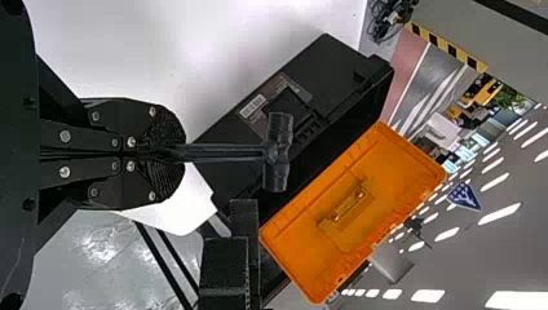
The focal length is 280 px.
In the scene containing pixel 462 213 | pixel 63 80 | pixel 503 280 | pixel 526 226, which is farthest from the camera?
pixel 462 213

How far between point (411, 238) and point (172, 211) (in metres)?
9.207

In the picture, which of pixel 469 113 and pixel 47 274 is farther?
pixel 469 113

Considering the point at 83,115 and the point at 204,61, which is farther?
the point at 204,61

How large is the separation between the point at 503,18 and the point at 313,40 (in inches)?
87.62

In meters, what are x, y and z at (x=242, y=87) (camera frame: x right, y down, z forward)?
(-0.053, -0.111, 0.465)

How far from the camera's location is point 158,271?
8.978 feet

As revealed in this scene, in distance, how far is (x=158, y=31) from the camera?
1.001 ft

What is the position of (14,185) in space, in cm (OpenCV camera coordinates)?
(-7.7, 0.9, 8.2)

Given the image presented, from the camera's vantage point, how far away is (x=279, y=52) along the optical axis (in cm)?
46.6

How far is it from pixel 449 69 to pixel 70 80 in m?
6.184

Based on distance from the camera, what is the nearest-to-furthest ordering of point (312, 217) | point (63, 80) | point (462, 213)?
1. point (63, 80)
2. point (312, 217)
3. point (462, 213)

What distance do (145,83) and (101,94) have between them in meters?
0.050

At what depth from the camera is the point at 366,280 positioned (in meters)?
8.337

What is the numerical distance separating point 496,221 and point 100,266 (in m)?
6.387

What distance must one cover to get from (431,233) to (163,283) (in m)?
7.469

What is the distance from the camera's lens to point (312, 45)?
0.502 meters

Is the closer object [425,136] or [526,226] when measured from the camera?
[526,226]

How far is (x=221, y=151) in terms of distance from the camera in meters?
0.211

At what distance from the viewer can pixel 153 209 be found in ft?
1.750

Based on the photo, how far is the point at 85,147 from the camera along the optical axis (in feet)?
0.403

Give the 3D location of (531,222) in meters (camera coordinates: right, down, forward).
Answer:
(3.957, 1.062, 4.270)

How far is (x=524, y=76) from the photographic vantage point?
6.646 feet
